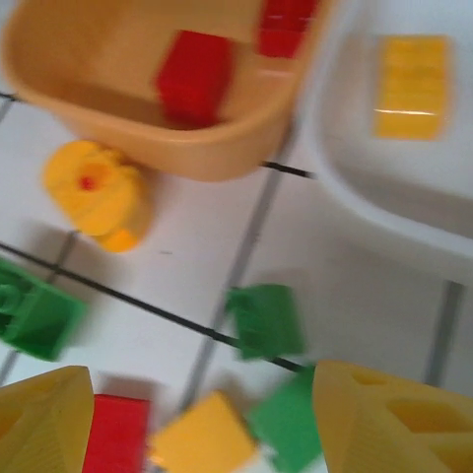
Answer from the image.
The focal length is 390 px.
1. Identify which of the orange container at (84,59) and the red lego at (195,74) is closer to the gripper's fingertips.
red lego
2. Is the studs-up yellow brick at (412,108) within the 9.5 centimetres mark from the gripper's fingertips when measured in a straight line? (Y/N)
N
